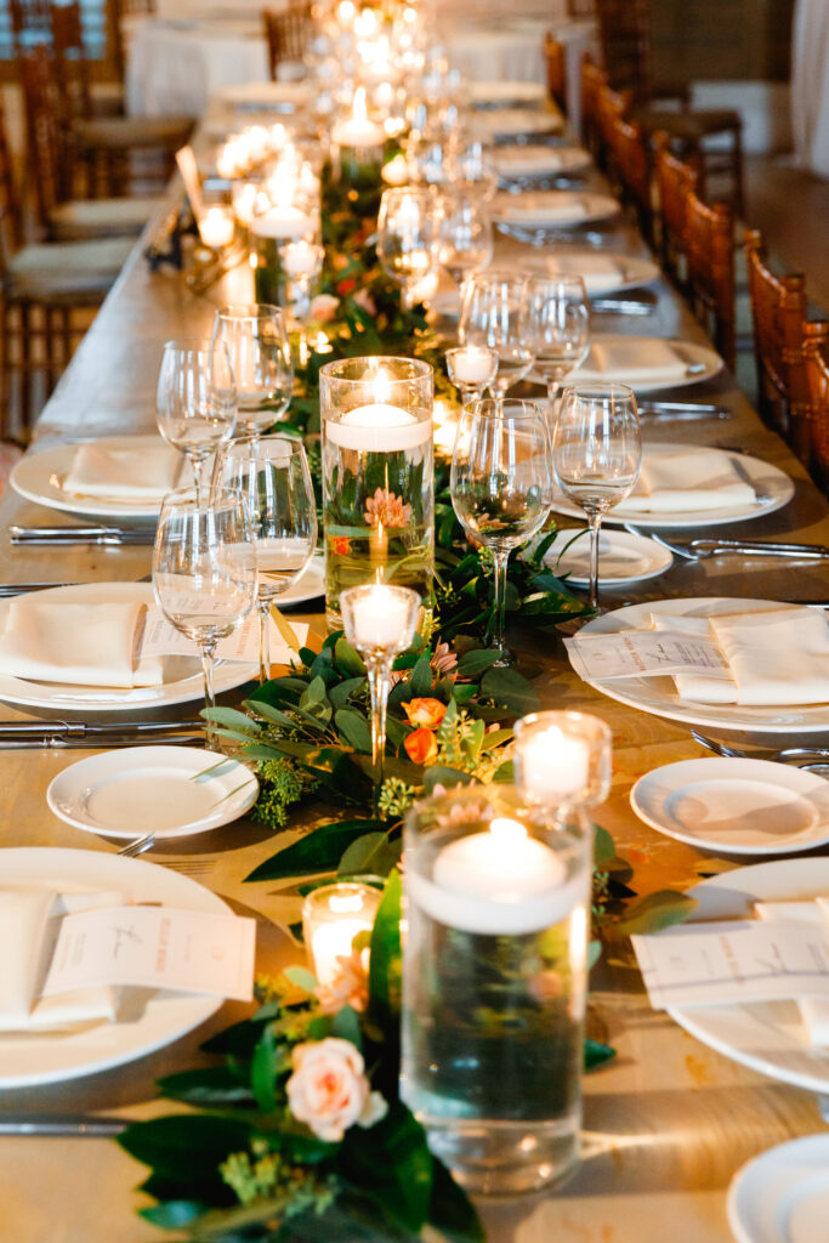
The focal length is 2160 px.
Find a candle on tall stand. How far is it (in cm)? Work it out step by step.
Location: (379, 648)
Edges: (376, 792), (379, 583)
Span in the image = √((379 - 376)² + (792 - 583)²) = 209 px
Real span ≈ 15.0 cm
Depth = focal length · real span / span in the image = 2160 · 15.0 / 209 = 155.0 cm
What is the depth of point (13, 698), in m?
1.795
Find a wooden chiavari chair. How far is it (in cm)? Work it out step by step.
Location: (779, 346)
Edges: (755, 228), (801, 460)
Span in the image = √((801 - 755)² + (460 - 228)²) = 237 px
Real span ≈ 30.4 cm
Depth = focal length · real span / span in the image = 2160 · 30.4 / 237 = 277.1 cm
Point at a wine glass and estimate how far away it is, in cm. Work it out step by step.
Location: (503, 484)
Edges: (500, 398), (500, 662)
Span in the image = 662 - 398 = 264 px
Real span ≈ 22.0 cm
Depth = focal length · real span / span in the image = 2160 · 22.0 / 264 = 180.0 cm
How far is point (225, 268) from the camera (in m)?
3.175
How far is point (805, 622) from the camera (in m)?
1.887
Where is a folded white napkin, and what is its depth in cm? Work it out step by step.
Location: (687, 483)
Edges: (635, 486), (749, 483)
Span in the image = √((749 - 635)² + (486 - 483)²) = 114 px
Real span ≈ 11.8 cm
Depth = focal length · real span / span in the image = 2160 · 11.8 / 114 = 223.6 cm
